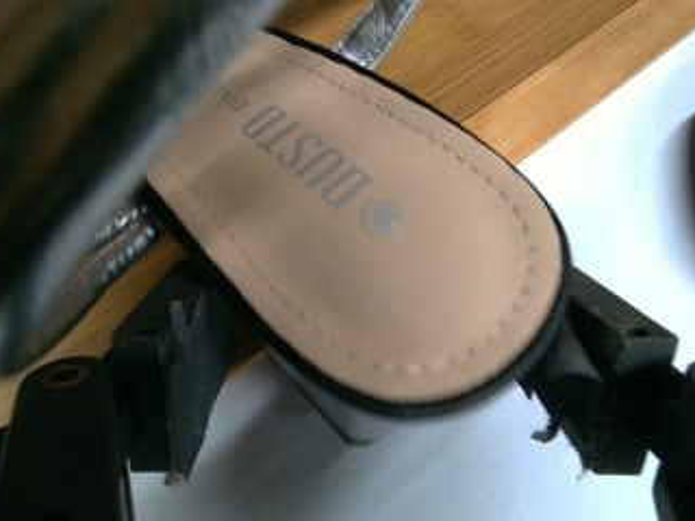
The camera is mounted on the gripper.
farther one between the point at (96, 311) and the point at (368, 302):
the point at (96, 311)
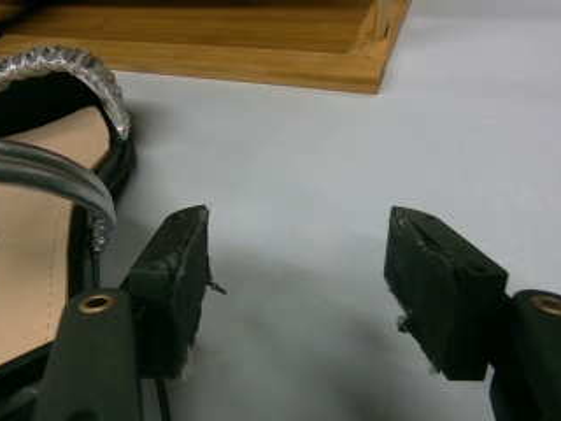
farther one between the point at (262, 341) and the point at (113, 167):
the point at (113, 167)
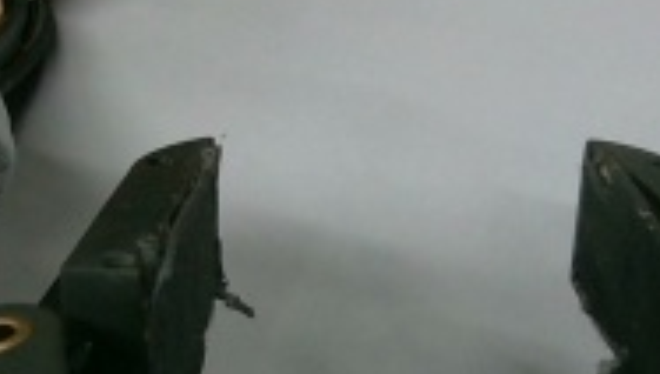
farther one between the point at (552, 61) and the point at (407, 252):
the point at (552, 61)
